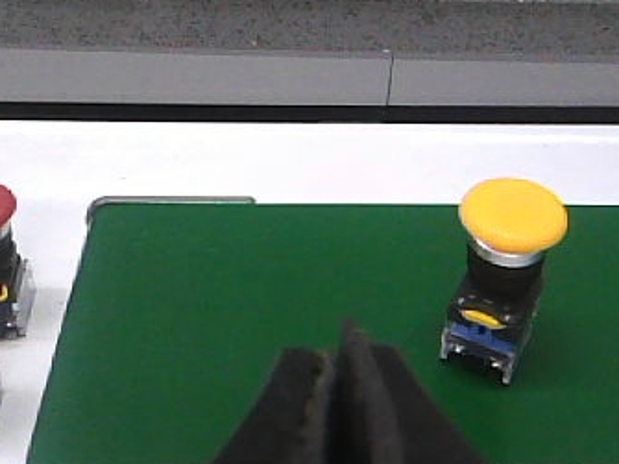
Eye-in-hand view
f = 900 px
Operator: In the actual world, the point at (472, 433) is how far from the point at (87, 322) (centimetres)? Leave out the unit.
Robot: 16.1
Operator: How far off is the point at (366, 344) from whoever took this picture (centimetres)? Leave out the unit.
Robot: 11.8
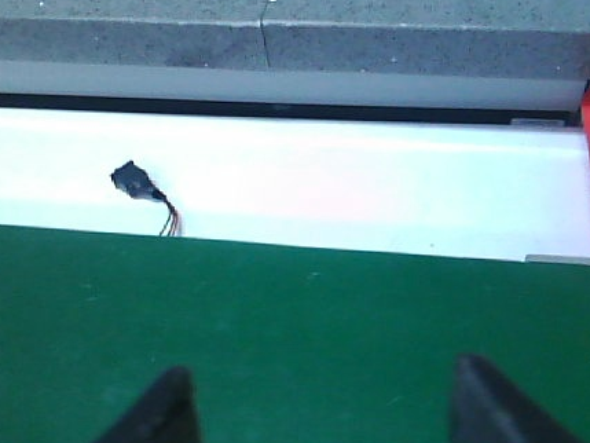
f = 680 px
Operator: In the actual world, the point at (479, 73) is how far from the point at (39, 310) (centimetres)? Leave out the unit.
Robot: 31.3
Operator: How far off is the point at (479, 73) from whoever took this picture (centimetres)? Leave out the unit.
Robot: 45.8
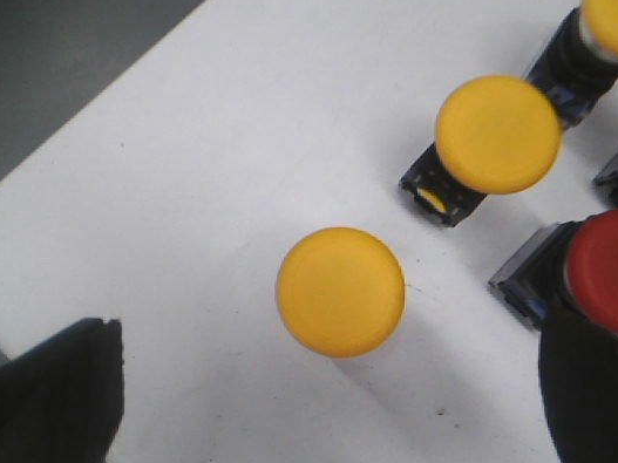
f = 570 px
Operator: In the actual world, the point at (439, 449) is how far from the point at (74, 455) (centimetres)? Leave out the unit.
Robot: 17.9
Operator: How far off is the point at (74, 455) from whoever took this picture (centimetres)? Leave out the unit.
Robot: 8.2
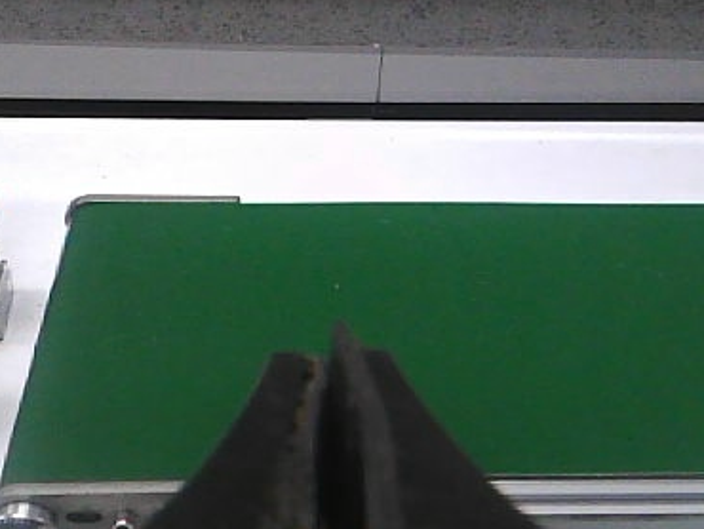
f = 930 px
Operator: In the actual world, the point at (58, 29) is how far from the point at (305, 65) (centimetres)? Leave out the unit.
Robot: 15.2
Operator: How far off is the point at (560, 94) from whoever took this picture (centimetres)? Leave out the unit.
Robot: 61.3
